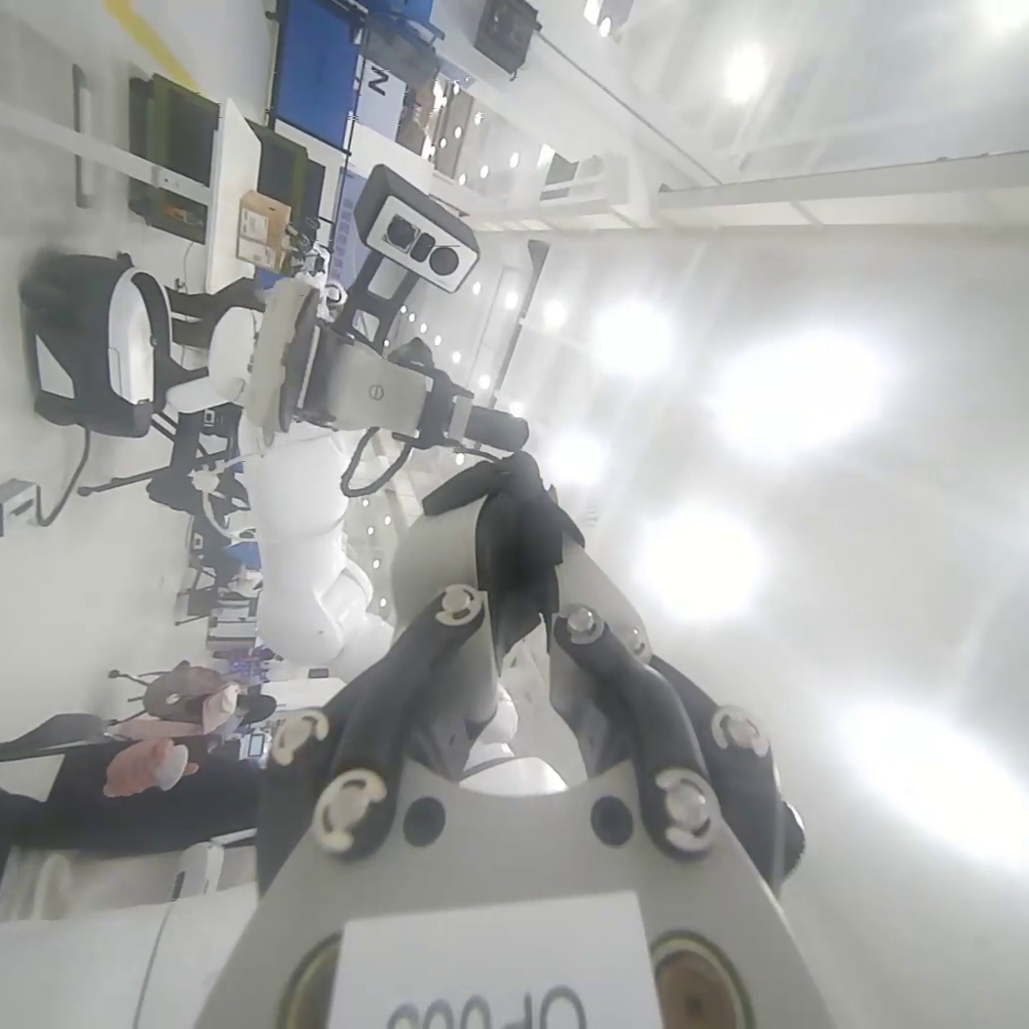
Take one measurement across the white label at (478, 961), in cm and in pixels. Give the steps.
Actual size ≈ 3.4 cm
Endpoints: (339, 961), (649, 961)
Size in the image = 649 - 339 = 310 px
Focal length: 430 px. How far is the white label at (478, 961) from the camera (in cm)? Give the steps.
Depth = focal length · actual size / size in the image = 430 · 3.4 / 310 = 4.7 cm
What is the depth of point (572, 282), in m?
6.280
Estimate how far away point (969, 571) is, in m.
3.638
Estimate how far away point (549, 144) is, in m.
5.450
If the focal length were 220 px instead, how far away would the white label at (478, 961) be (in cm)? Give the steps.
Depth = focal length · actual size / size in the image = 220 · 3.4 / 310 = 2.4 cm
